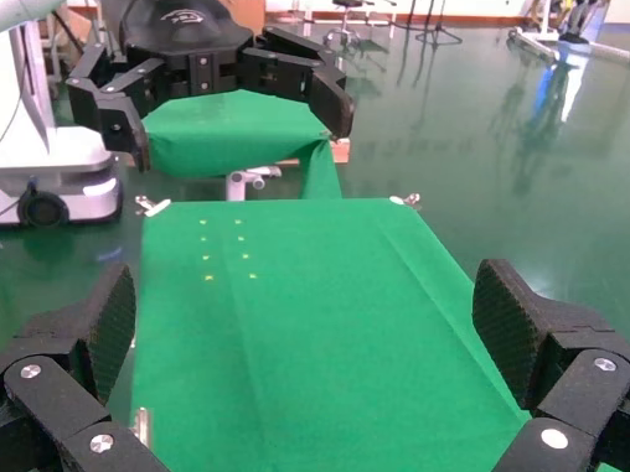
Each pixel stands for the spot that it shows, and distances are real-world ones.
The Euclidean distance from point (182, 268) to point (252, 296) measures 5.4 inches.
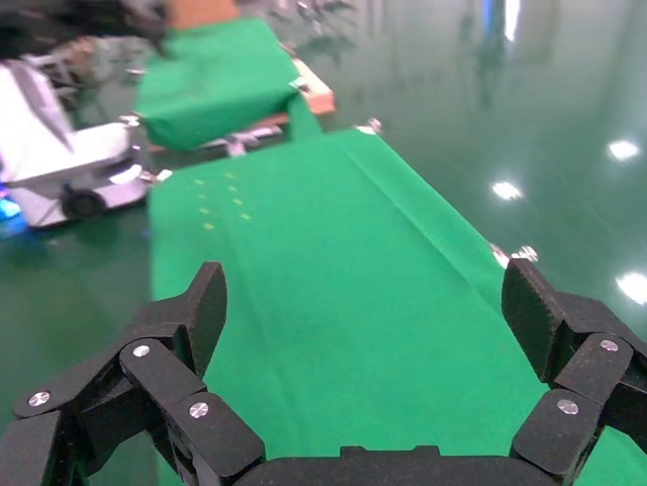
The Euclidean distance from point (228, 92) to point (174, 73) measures 14.1 inches.
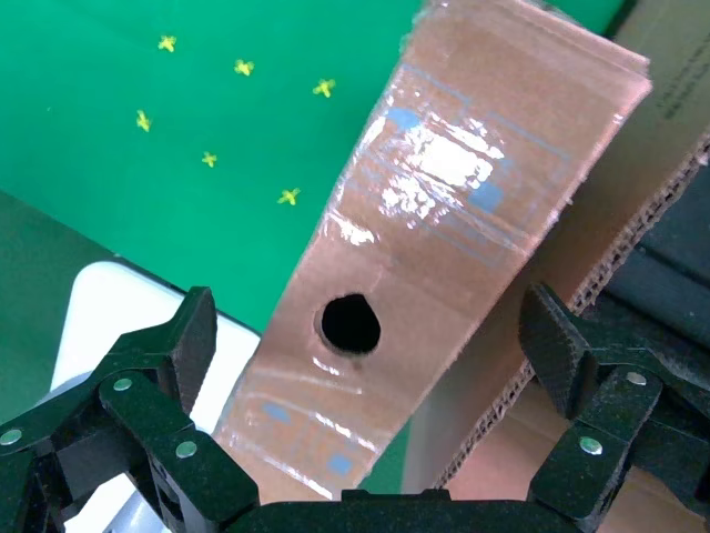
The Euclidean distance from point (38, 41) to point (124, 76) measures 3.0 inches.
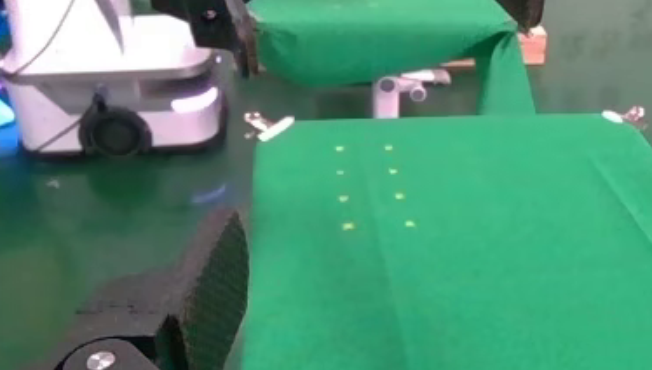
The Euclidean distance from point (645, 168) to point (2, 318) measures 50.3 inches.
